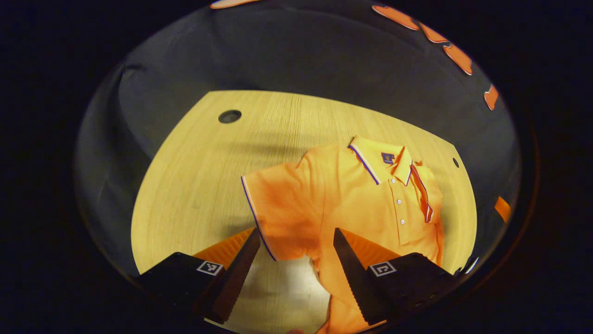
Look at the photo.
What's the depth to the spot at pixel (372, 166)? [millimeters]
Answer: 262mm.
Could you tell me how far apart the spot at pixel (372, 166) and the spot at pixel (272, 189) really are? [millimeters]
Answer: 193mm.
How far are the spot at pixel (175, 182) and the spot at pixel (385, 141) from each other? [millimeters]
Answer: 481mm.
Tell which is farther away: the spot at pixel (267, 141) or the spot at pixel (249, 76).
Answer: The spot at pixel (249, 76).
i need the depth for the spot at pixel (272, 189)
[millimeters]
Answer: 223mm.
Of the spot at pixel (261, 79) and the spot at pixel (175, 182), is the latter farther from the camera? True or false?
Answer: False.
